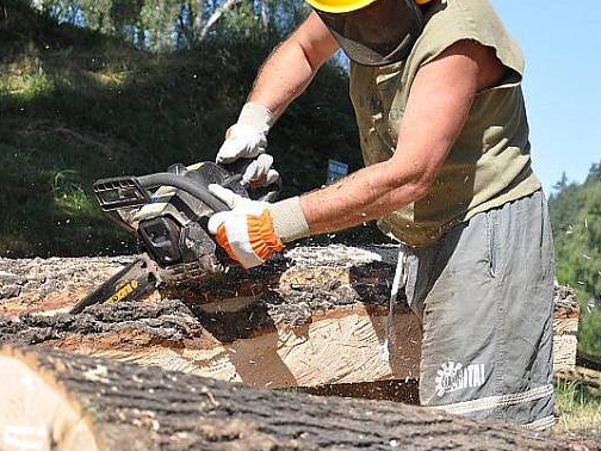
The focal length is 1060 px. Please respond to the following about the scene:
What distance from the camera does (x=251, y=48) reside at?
46.7 ft

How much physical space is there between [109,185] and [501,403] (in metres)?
1.48

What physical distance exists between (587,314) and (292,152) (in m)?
6.95

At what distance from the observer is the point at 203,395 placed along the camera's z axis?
2.10 metres

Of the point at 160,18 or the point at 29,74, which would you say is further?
the point at 160,18

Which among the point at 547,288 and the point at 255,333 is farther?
the point at 255,333

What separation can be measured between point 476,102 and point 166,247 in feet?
3.70

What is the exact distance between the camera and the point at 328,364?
4.68 meters

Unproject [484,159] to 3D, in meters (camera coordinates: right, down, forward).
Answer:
(0.60, -0.22, 3.48)

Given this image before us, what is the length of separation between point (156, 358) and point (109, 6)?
27.9m

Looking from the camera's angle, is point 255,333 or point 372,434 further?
point 255,333

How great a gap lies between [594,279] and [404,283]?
17.6 m

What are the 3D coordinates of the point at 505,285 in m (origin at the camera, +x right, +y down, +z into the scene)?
(0.66, 0.20, 3.49)

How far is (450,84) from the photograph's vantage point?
3173 mm

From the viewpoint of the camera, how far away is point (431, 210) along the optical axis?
3561 millimetres

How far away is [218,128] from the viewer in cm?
1281

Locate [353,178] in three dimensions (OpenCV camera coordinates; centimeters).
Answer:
(16, -14, 323)

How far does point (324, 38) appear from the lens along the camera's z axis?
12.9 ft

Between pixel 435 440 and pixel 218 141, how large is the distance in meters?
10.4

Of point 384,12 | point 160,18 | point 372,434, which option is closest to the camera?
point 372,434

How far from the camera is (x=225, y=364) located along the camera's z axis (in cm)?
441

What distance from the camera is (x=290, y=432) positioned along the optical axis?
7.01 ft

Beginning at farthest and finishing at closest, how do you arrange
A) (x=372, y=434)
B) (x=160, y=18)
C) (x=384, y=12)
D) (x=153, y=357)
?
1. (x=160, y=18)
2. (x=153, y=357)
3. (x=384, y=12)
4. (x=372, y=434)
